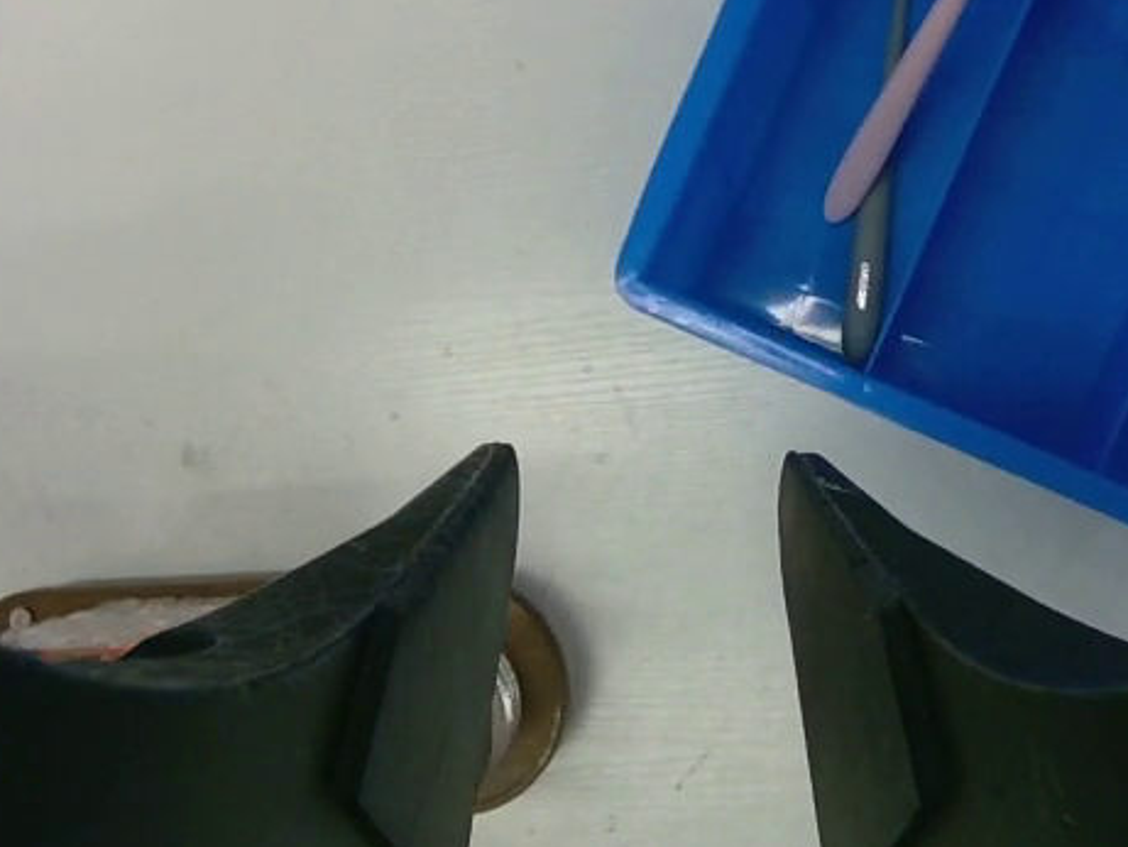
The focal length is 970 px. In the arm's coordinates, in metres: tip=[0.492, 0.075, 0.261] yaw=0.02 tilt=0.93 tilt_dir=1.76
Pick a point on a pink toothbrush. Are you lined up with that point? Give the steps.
Pink toothbrush: pixel (948, 13)
Spot straight below the gripper: (792, 422)
Gap right in the picture ≈ 0.060 m
Gap up in the picture ≈ 0.144 m
Picture right, in the arm's axes = (cos(yaw), sin(yaw)) = (cos(0.02), sin(0.02)) = (1.000, 0.020)
Picture up, in the arm's axes = (-sin(yaw), cos(yaw)) = (-0.020, 1.000)
Move = gap right · picture right + gap up · picture up = 0.060 · (1.000, 0.020) + 0.144 · (-0.020, 1.000) = (0.057, 0.145) m
Goal = tip + move = (0.492, 0.075) + (0.057, 0.145) = (0.549, 0.220) m
Length of the move = √(0.057² + 0.145²) = 0.156 m
Lined up (within 0.02 m)? 0.156 ≥ 0.02, so no
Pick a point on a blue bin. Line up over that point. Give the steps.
Blue bin: pixel (730, 96)
Spot straight below the gripper: (792, 422)
Gap right in the picture ≈ -0.014 m
Gap up in the picture ≈ 0.114 m
Picture right, in the arm's axes = (cos(yaw), sin(yaw)) = (cos(0.02), sin(0.02)) = (1.000, 0.020)
Picture up, in the arm's axes = (-sin(yaw), cos(yaw)) = (-0.020, 1.000)
Move = gap right · picture right + gap up · picture up = -0.014 · (1.000, 0.020) + 0.114 · (-0.020, 1.000) = (-0.016, 0.114) m
Goal = tip + move = (0.492, 0.075) + (-0.016, 0.114) = (0.476, 0.189) m
Length of the move = √((-0.016)² + 0.114²) = 0.115 m
Lined up to begin with (within 0.02 m)? 0.115 ≥ 0.02, so no
